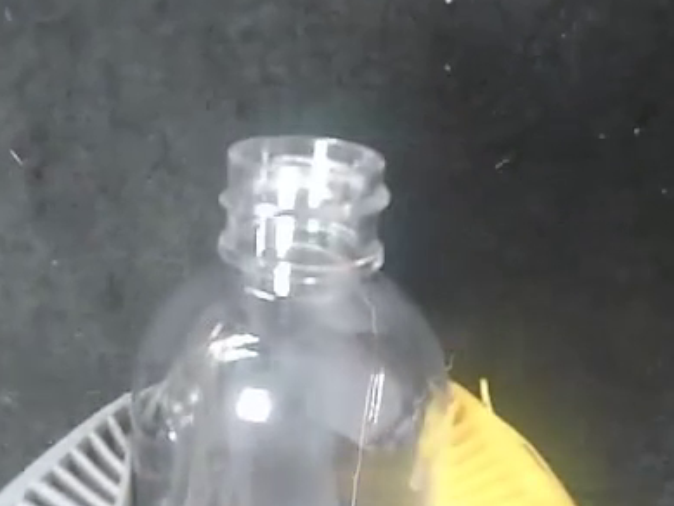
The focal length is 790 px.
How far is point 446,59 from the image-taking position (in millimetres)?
140

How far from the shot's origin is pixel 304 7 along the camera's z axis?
0.453 feet

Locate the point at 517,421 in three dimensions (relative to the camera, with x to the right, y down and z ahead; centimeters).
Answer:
(3.6, 3.4, 15.9)

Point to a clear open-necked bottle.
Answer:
(298, 321)

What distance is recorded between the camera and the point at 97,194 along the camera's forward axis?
0.149m

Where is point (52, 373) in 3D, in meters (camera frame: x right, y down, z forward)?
(-0.060, 0.025, 0.161)

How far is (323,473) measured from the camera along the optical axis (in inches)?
3.89

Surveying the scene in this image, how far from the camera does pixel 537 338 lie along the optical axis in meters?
0.153

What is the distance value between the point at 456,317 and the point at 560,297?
0.063 ft

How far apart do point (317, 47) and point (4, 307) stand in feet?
0.268

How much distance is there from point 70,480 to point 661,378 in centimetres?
11.1

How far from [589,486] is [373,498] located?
0.078 metres

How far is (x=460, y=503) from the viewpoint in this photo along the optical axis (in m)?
0.104

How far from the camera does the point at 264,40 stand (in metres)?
0.140

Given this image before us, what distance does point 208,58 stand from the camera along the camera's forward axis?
0.462 ft
